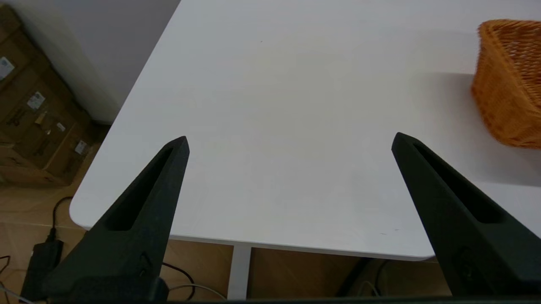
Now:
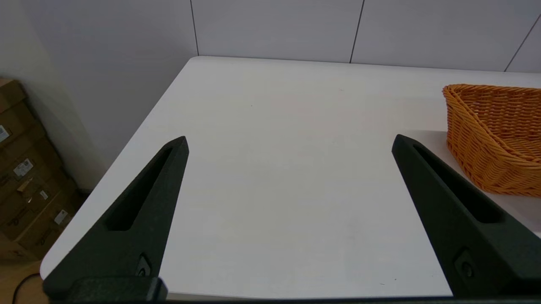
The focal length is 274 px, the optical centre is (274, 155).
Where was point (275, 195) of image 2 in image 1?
[285, 144]
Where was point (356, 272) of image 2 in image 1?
[360, 222]
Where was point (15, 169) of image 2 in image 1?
[28, 102]
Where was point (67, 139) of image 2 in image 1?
[73, 71]
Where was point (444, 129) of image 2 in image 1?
[471, 72]
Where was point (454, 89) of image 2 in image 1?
[492, 26]
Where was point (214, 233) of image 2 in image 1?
[226, 182]
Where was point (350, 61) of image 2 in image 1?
out of view
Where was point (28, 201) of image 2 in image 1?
[48, 133]
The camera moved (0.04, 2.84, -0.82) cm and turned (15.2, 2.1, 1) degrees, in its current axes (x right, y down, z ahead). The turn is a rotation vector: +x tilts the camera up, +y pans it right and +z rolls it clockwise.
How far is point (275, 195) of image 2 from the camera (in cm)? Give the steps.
Same point in image 1: (285, 144)
Lens distortion: small
With the camera's turn undone = (285, 144) rotated by (-15.2, -2.1, -1) degrees = (275, 218)
Parallax in y = 218 - 195 = 23 px
Pixels from centre = 218 - 155 = 63 px
Depth = (focal length × move down - pixels from centre × move ahead) / parallax = (274 × 2.84 - 63 × (-0.82)) / 23 = (778.16 - (-51.66)) / 23 = 829.82 / 23 = 36.1 cm
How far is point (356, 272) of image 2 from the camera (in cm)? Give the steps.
Same point in image 1: (360, 222)
Lens distortion: small
With the camera's turn undone = (360, 222) rotated by (-15.2, -2.1, -1) degrees = (360, 303)
Parallax in y = 303 - 272 = 31 px
Pixels from centre = 303 - 155 = 148 px
Depth = (focal length × move down - pixels from centre × move ahead) / parallax = (274 × 2.84 - 148 × (-0.82)) / 31 = (778.16 - (-121.36)) / 31 = 899.52 / 31 = 29.0 cm
